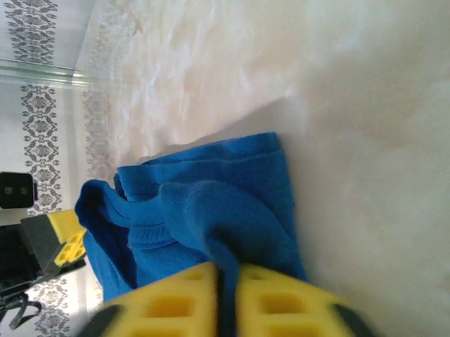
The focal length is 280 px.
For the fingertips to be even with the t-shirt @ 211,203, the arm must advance 0.009 m.
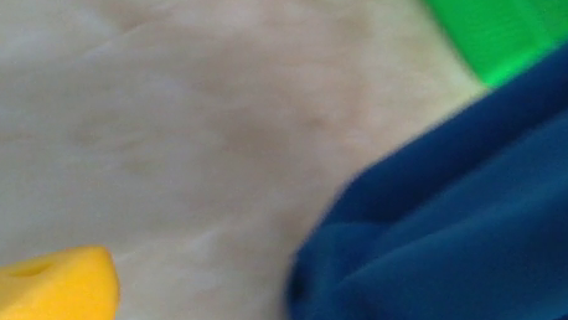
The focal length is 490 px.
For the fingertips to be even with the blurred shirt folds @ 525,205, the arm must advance 0.034 m.
